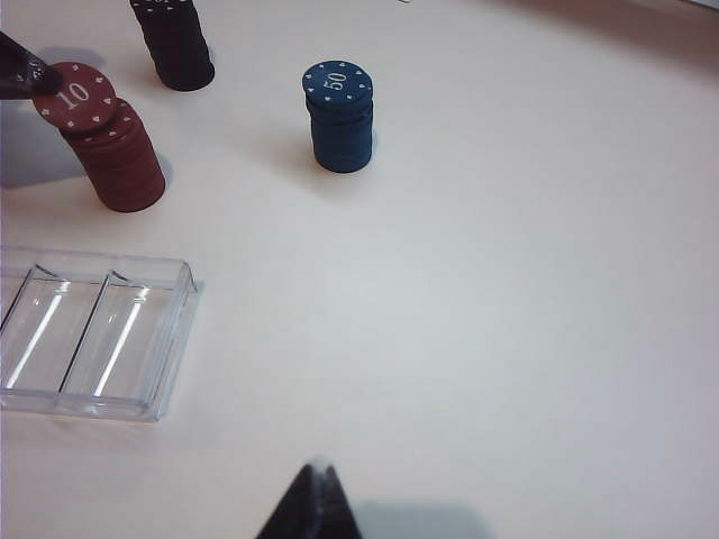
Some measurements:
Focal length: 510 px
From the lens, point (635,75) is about 0.406 m away.
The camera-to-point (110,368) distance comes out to 0.254 m.
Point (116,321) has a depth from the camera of 0.269 m.
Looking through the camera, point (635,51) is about 0.425 m away.
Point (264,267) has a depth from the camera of 0.291 m.
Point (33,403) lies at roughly 0.243 m from the camera.
